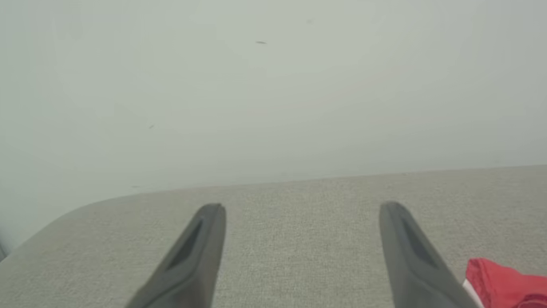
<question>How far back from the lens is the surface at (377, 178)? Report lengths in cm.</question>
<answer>48.4 cm.</answer>
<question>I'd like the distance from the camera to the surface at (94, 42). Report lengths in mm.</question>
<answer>671 mm.</answer>
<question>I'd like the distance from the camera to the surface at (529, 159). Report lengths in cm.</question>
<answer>61.6 cm.</answer>
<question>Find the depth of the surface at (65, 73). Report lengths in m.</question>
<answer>0.702 m.</answer>
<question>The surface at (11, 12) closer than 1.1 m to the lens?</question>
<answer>Yes.</answer>
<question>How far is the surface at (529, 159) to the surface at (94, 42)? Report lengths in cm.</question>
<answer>74.1 cm.</answer>
